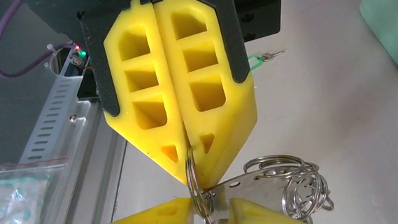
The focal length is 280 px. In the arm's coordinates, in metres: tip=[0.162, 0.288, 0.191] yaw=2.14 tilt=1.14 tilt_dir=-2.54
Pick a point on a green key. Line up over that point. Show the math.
Green key: pixel (256, 61)
Going straight down, the gripper lands at: (211, 210)
Offset right in the picture ≈ 0.053 m
Offset up in the picture ≈ 0.276 m
Picture right, in the arm's axes = (cos(yaw), sin(yaw)) = (cos(2.14), sin(2.14)) = (-0.539, 0.842)
Picture up, in the arm's axes = (-sin(yaw), cos(yaw)) = (-0.842, -0.539)
Move = offset right × picture right + offset up × picture up = 0.053 × (-0.539, 0.842) + 0.276 × (-0.842, -0.539) = (-0.261, -0.104) m
Goal = tip + move = (0.162, 0.288) + (-0.261, -0.104) = (-0.099, 0.184) m
Distance to move = √((-0.261)² + (-0.104)²) = 0.281 m
Lined up before the move (within 0.02 m)? 0.281 ≥ 0.02, so no
